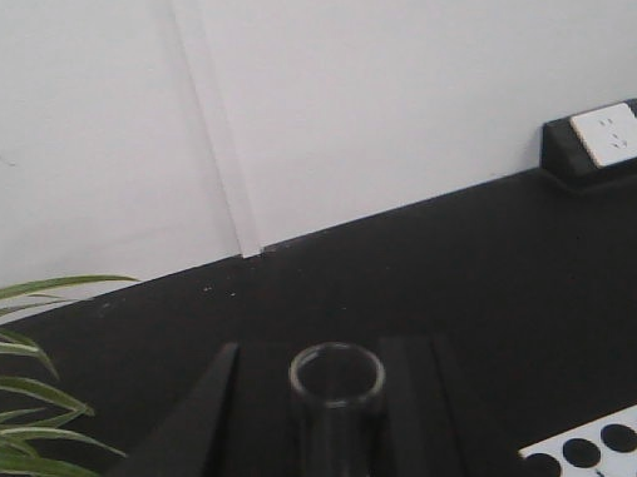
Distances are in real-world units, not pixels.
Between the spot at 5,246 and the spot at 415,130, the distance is 52 cm.
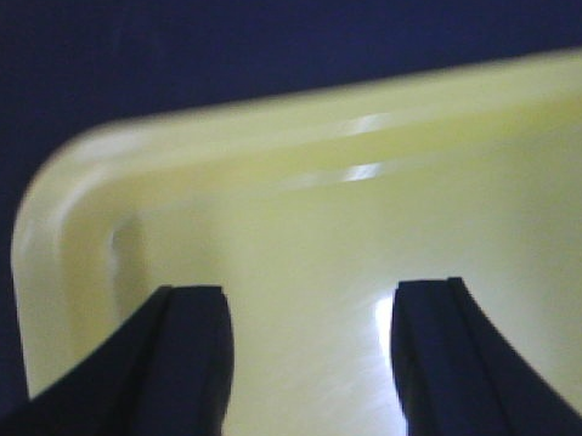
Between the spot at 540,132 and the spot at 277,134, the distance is 12 cm.
